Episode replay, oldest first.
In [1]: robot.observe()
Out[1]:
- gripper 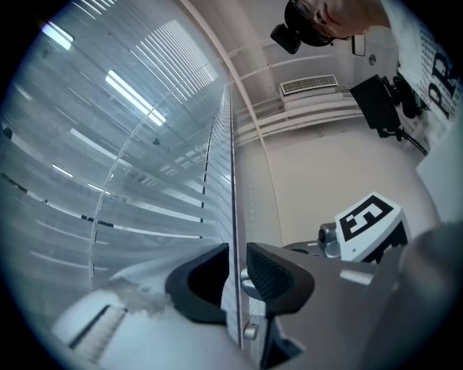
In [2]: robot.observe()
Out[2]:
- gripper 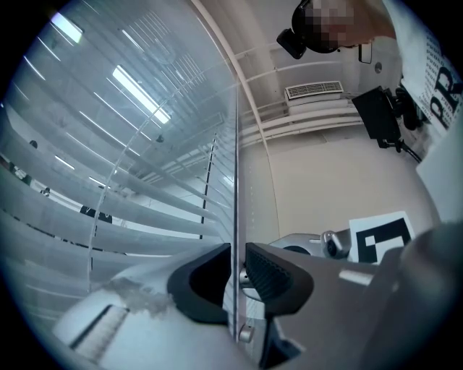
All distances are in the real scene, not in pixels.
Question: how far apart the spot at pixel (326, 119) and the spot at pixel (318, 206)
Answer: Close to 149 cm.

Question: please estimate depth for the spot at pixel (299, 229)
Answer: Around 130 cm.

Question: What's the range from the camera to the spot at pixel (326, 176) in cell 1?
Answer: About 134 cm from the camera.

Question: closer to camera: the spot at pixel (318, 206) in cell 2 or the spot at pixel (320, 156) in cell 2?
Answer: That's the spot at pixel (318, 206) in cell 2.

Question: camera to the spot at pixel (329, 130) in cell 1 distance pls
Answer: The spot at pixel (329, 130) in cell 1 sits about 150 cm away.

